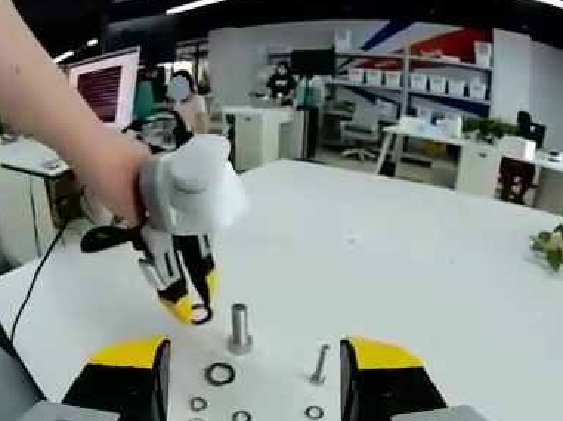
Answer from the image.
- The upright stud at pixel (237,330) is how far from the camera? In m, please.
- Roughly 0.349 metres.
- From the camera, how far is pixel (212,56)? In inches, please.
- Approximately 237.7 inches.
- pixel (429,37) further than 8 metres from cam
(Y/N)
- N.
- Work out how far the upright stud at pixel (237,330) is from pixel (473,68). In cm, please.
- About 572.9 centimetres.
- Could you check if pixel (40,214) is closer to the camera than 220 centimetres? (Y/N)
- Y.
